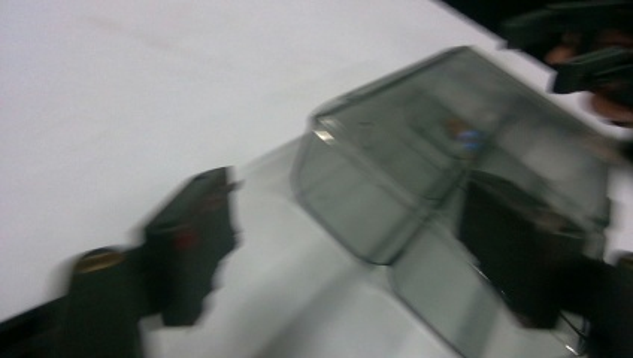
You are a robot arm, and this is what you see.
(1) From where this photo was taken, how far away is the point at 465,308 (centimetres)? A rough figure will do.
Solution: 15 centimetres
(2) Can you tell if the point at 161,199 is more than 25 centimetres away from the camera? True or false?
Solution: false
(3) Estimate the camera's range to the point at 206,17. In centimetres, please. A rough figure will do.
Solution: 25 centimetres
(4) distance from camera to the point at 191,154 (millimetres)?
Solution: 161 millimetres
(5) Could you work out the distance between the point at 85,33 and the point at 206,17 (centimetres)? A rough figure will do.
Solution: 9 centimetres
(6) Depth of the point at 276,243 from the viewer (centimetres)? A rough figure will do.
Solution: 14 centimetres
